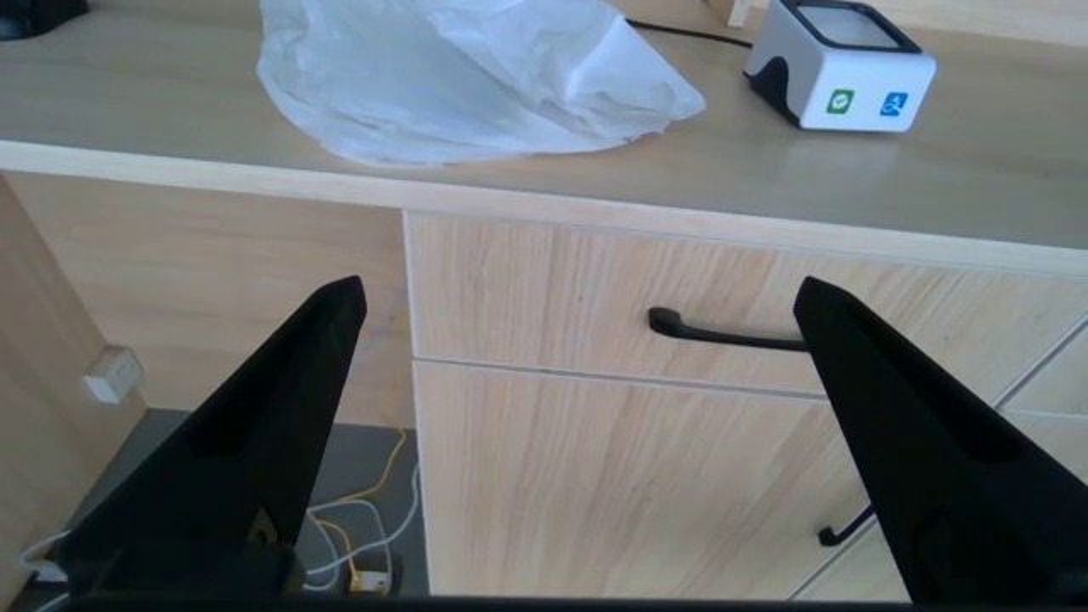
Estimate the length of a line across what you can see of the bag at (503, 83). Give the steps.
Physical size: about 23.0 cm
Edges: (262, 83), (689, 83)
Size in the image = 689 - 262 = 427 px
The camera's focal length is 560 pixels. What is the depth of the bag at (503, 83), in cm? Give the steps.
Distance = focal length * physical size / size in the image = 560 * 23.0 / 427 = 30.2 cm
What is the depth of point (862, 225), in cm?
31.4
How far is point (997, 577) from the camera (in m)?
0.07
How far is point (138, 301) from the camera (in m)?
1.02
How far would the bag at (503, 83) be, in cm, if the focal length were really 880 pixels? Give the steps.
Distance = focal length * physical size / size in the image = 880 * 23.0 / 427 = 47.4 cm
